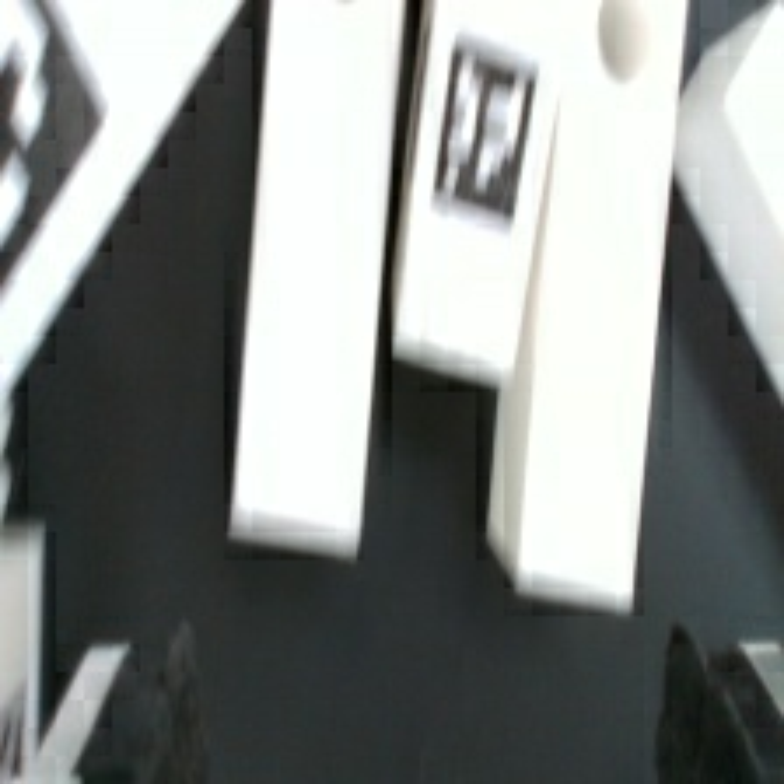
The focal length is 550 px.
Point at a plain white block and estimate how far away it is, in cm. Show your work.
Pixel: (330, 92)
Opposite edges: (252, 268), (378, 279)
Size in pixels = sqrt((378 - 252)^2 + (279 - 268)^2) = 126 px
Actual size ≈ 3.0 cm
Depth = focal length * actual size / size in pixels = 550 * 3.0 / 126 = 13.1 cm
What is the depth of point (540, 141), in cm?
13.1
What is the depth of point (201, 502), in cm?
16.2
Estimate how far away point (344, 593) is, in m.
0.167
